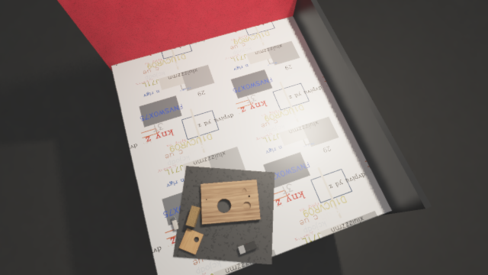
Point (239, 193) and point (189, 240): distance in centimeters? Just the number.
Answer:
21.7
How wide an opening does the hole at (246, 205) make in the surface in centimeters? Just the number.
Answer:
2.7
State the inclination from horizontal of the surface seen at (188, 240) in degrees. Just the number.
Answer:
0
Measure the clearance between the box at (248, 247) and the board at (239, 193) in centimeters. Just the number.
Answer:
6.5
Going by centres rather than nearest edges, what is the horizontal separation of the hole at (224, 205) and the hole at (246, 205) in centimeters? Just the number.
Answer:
7.6
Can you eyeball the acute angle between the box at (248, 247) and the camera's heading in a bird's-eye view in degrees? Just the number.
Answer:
68
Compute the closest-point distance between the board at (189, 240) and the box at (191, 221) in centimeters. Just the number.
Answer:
0.9
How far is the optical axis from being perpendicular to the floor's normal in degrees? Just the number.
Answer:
70
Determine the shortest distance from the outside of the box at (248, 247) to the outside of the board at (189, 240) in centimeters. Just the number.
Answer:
11.9
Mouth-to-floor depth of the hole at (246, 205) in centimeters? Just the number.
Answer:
0.8
